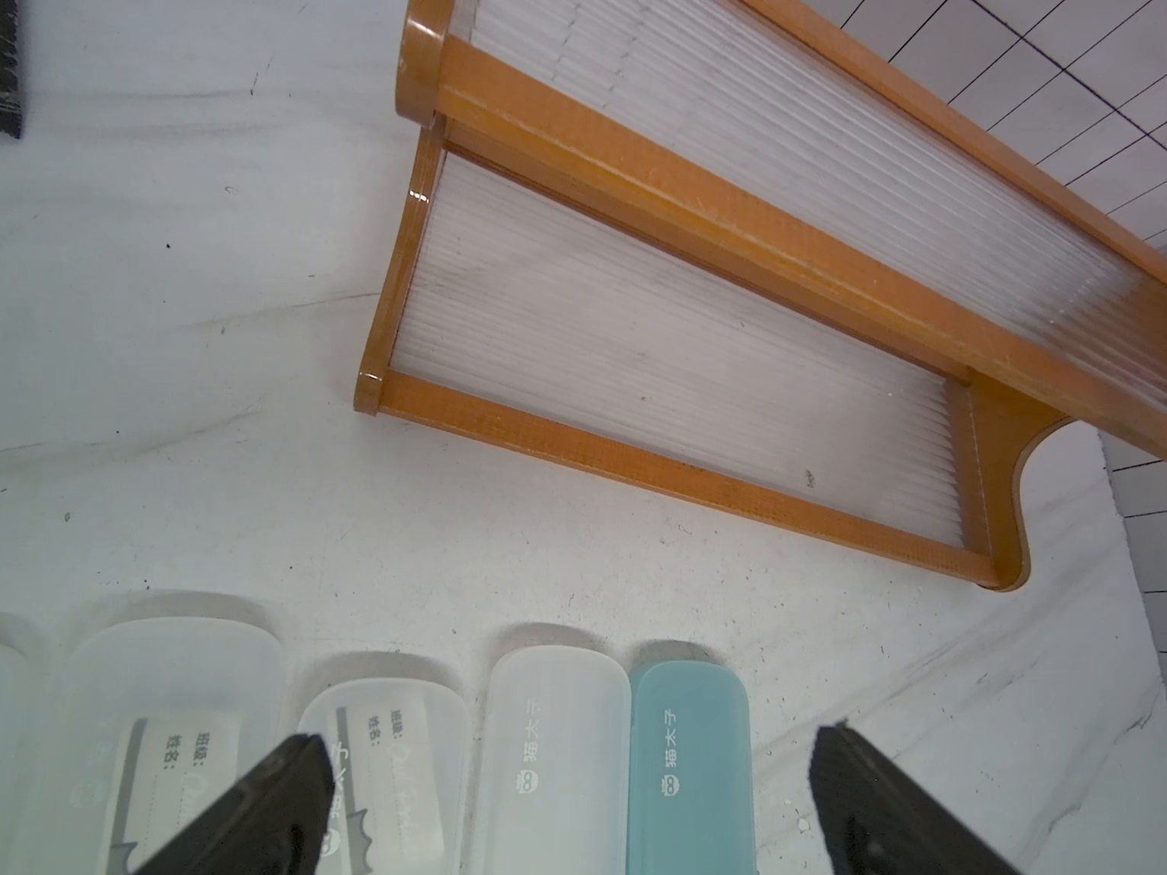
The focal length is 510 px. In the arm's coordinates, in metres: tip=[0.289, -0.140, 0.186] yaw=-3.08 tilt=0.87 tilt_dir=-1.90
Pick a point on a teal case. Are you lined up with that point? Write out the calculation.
Teal case: at (691, 784)
Going straight down, the gripper lands at: (408, 683)
Error right in the image ≈ 0.149 m
Error up in the image ≈ -0.051 m
Image right, in the arm's axes = (cos(yaw), sin(yaw)) = (cos(-3.08), sin(-3.08)) = (-0.998, -0.062)
Image up, in the arm's axes = (-sin(yaw), cos(yaw)) = (0.062, -0.998)
Move = error right × image right + error up × image up = 0.149 × (-0.998, -0.062) + (-0.051) × (0.062, -0.998) = (-0.152, 0.042) m
Target = tip + move = (0.289, -0.140) + (-0.152, 0.042) = (0.137, -0.098) m
Length of the move = √((-0.152)² + 0.042²) = 0.158 m
Lined up (within 0.02 m)? 0.158 ≥ 0.02, so no
